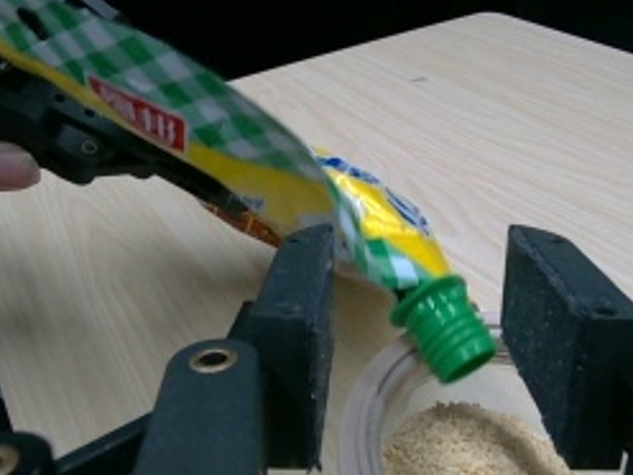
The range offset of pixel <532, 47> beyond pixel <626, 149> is 17.1 cm.
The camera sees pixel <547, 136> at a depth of 41.3 cm.
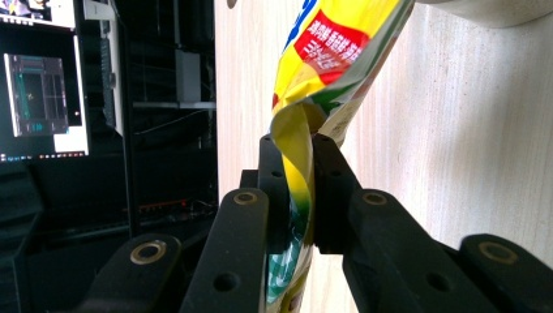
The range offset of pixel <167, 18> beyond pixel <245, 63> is 73.0 cm.
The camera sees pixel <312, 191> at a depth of 8.2 cm.
